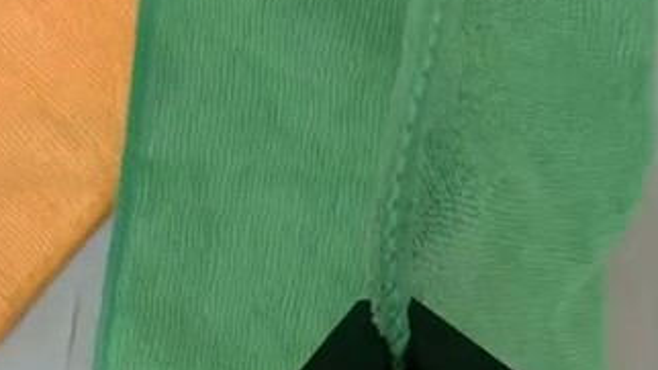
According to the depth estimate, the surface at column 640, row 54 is 19.9 centimetres from the camera.
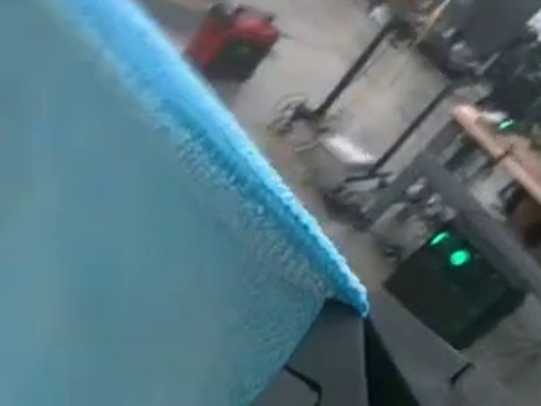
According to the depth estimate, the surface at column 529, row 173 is 316.0 centimetres from the camera.
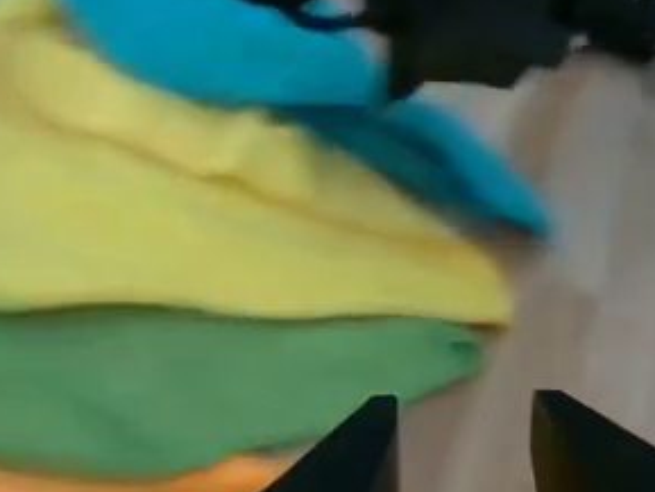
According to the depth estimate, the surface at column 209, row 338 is 34.9 centimetres from the camera.
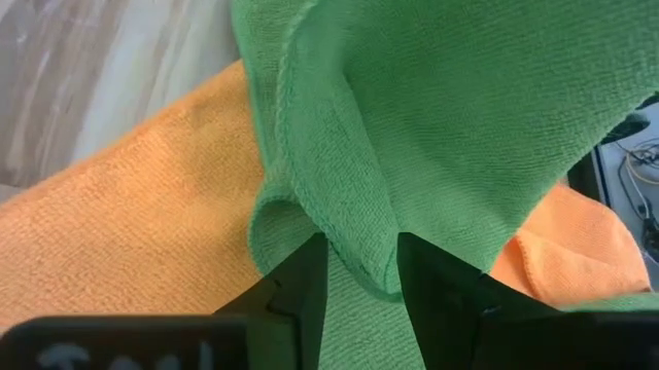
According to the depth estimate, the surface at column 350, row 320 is 13.8 centimetres from the camera.
